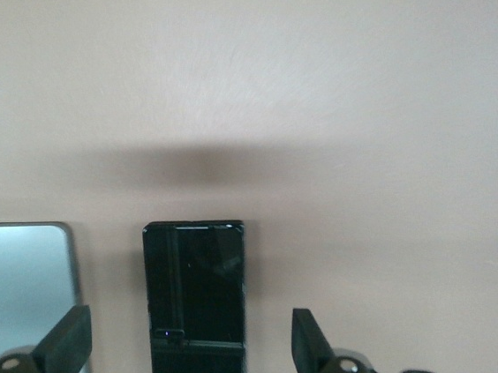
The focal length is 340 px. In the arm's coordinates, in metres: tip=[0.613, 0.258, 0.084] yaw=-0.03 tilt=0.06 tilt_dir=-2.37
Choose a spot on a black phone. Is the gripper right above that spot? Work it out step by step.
Black phone: at (194, 258)
Where the gripper would land: (205, 262)
Error right in the image ≈ -0.007 m
Error up in the image ≈ 0.003 m
Image right, in the arm's axes = (cos(yaw), sin(yaw)) = (cos(-0.03), sin(-0.03)) = (1.000, -0.030)
Image up, in the arm's axes = (-sin(yaw), cos(yaw)) = (0.030, 1.000)
Move = error right × image right + error up × image up = -0.007 × (1.000, -0.030) + 0.003 × (0.030, 1.000) = (-0.007, 0.003) m
Target = tip + move = (0.613, 0.258) + (-0.007, 0.003) = (0.606, 0.261) m
Distance to move = √((-0.007)² + 0.003²) = 0.008 m
Lined up (within 0.02 m)? 0.008 < 0.02, so yes
